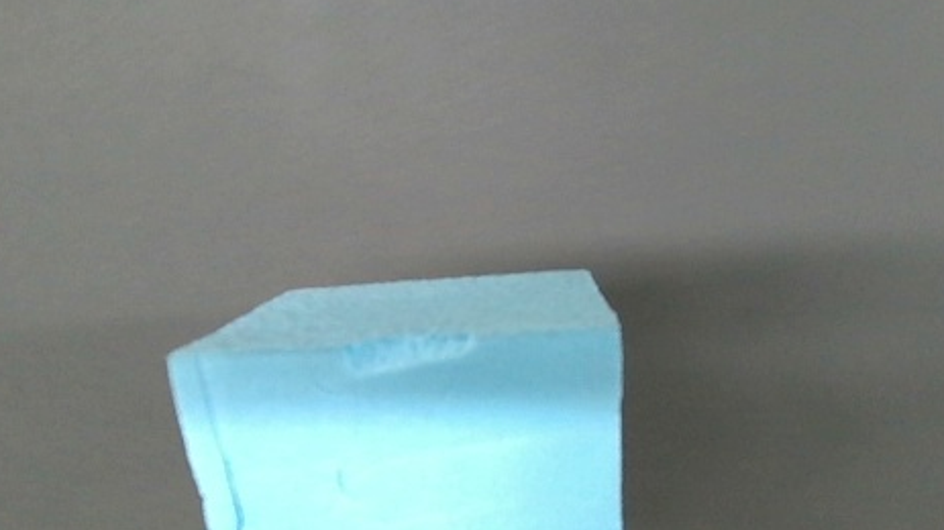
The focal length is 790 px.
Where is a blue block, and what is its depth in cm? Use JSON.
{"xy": [404, 445], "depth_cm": 9.5}
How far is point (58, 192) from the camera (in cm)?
28.1
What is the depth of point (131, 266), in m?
0.288
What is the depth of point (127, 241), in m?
0.286
